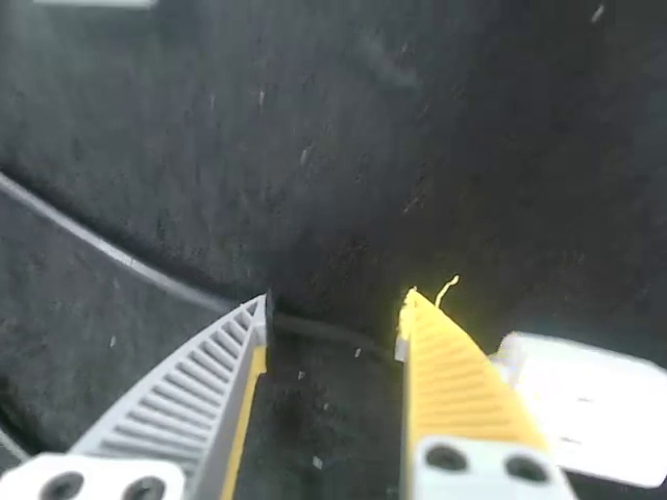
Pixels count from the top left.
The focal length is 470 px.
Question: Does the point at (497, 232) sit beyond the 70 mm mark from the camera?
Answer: yes

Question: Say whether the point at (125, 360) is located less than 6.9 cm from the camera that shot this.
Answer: no

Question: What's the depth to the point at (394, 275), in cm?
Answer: That's 13.1 cm.

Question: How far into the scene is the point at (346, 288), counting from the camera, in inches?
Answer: Roughly 5.1 in.

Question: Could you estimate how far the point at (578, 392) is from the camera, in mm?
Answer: Approximately 120 mm.

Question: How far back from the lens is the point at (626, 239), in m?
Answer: Around 0.136 m.

